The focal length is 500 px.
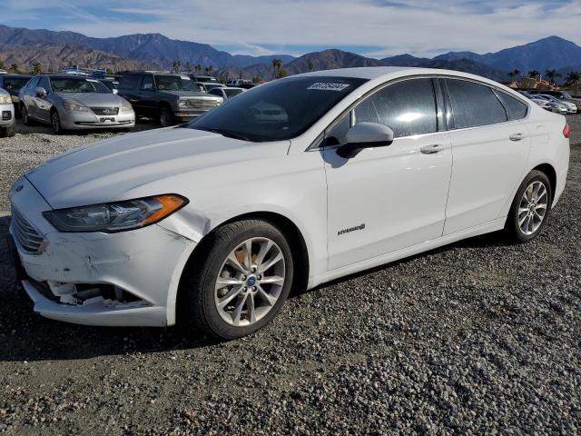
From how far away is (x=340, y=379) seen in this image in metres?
2.60

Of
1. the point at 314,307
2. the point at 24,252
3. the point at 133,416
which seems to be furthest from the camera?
the point at 314,307

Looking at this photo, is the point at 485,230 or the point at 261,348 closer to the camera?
the point at 261,348

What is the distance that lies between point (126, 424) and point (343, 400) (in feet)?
3.33

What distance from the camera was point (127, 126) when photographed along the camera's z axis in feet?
41.6

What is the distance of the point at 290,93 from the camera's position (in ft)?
12.6

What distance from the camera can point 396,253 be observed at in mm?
3697

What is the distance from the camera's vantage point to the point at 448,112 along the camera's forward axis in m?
3.96

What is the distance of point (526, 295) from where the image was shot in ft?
12.1

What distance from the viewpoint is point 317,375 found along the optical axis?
264 cm

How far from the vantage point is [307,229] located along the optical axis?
3094 millimetres

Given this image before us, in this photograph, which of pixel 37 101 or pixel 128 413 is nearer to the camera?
pixel 128 413

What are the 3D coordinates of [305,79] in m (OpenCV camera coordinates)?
(0.12, -1.11, 4.02)

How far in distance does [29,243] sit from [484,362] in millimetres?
2615

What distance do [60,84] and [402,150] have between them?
11723mm

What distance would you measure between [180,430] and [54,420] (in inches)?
22.9

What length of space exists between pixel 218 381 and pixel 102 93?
12.0 meters

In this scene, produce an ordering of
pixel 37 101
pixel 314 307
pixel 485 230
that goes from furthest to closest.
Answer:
pixel 37 101 → pixel 485 230 → pixel 314 307

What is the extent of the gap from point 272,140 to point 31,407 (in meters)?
1.99

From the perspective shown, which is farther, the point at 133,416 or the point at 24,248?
the point at 24,248

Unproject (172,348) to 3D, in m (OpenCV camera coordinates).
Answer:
(-0.69, 0.75, 2.89)

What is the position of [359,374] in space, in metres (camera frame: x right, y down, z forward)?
(0.37, 0.83, 2.64)

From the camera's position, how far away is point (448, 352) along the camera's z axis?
2.88 meters
